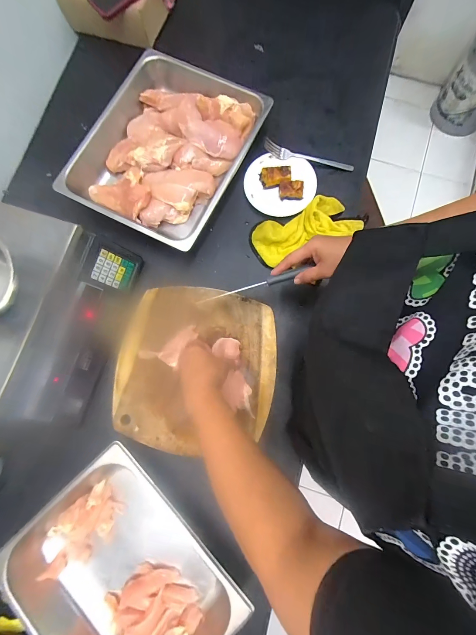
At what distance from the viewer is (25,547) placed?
0.447m

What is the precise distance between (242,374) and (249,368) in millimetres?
17

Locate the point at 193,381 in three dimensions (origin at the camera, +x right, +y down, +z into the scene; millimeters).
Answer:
(-63, 92, 396)

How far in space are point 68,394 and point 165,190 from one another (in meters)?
0.425

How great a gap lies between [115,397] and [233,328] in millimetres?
248

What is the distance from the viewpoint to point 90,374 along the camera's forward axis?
1.644 ft

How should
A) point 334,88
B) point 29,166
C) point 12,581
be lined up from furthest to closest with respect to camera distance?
point 334,88, point 29,166, point 12,581

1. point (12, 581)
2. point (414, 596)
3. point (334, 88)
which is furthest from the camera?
point (334, 88)

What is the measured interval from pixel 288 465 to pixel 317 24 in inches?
42.77

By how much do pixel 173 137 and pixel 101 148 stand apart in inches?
6.65

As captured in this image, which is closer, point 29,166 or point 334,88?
point 29,166

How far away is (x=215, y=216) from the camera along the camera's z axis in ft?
1.912

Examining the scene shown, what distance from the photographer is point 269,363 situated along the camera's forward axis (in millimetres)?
506

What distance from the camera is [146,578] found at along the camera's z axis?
452 mm

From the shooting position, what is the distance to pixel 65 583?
0.462 m

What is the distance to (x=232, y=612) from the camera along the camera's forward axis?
39.6cm

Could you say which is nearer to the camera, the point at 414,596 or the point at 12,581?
the point at 414,596

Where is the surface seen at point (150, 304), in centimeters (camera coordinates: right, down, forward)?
(-16.5, -2.5, 52.1)

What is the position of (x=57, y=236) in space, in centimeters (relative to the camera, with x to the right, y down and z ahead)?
(-30.0, -13.4, 45.8)

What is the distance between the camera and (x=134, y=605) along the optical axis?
17.19 inches

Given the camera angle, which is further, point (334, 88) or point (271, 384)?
point (334, 88)

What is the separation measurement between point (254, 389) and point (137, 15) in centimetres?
84.3

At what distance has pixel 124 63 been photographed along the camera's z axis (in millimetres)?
656
